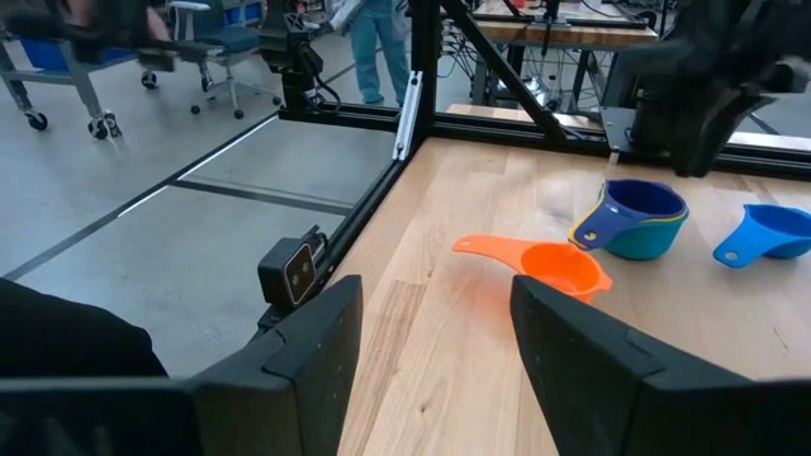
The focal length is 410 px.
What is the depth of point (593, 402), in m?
0.072
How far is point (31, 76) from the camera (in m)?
2.548
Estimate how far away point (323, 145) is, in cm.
266.0
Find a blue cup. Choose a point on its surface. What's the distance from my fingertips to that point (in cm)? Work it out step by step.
Where the fingertips would meet: at (444, 297), depth: about 10.9 cm
Blue cup: at (638, 215), depth: about 39.9 cm
Forward = object depth - fingertip depth = 39.9 - 10.9 = 29.0 cm
Right of the fingertips: about 21.7 cm
Down from the fingertips: about -3.0 cm
Straight-line distance = sqrt(forward^2 + right^2 + down^2) = sqrt(29.0^2 + 21.7^2 + (-3.0)^2) = 36.3 cm
